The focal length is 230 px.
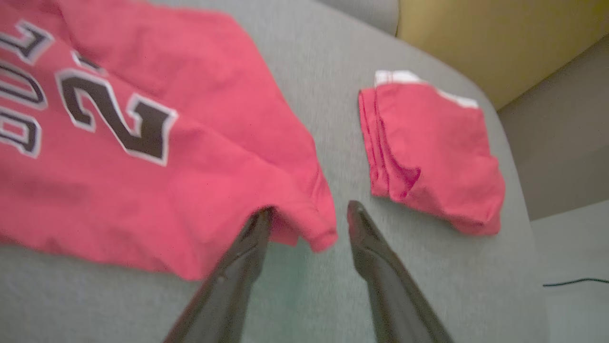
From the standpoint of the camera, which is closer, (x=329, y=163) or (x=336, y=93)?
(x=329, y=163)

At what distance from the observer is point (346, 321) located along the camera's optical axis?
0.180 m

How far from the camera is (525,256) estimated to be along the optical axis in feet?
0.881

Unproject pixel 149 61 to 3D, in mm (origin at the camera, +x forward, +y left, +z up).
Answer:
(183, 125, 103)

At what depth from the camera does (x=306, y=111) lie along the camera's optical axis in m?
0.235

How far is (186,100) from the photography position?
0.184 meters

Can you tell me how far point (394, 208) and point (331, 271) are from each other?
0.285 ft

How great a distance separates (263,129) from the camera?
0.621 feet

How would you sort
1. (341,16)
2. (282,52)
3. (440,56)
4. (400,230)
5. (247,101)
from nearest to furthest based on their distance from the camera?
(247,101) → (400,230) → (282,52) → (341,16) → (440,56)

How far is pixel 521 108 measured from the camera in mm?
528

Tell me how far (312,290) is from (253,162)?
0.107m

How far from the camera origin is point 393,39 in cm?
36.2

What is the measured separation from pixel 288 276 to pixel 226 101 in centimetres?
14.7

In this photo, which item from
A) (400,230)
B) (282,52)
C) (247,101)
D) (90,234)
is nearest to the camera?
(90,234)

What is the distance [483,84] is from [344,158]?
1.637 ft

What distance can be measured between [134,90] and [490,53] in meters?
0.599

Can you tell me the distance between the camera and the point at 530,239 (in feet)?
0.934

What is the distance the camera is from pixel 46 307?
0.141 meters

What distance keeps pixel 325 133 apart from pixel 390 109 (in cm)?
7.3

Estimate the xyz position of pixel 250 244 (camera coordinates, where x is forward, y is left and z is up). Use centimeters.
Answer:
(8.8, 2.1, -2.0)

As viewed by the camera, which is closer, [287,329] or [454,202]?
[287,329]

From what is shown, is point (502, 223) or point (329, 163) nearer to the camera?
point (329, 163)

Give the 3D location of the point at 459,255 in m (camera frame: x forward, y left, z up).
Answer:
(0.233, -0.154, -0.065)
